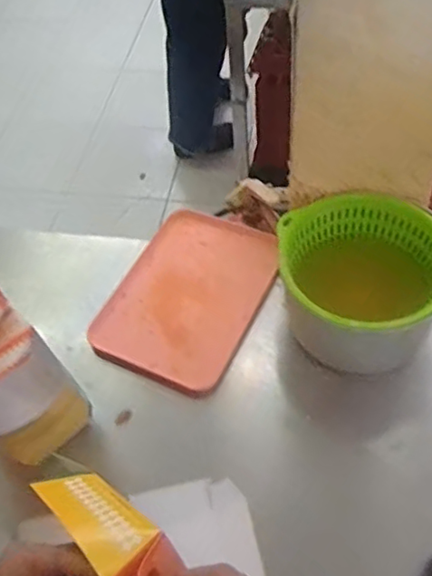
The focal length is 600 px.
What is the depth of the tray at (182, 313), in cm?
93.2
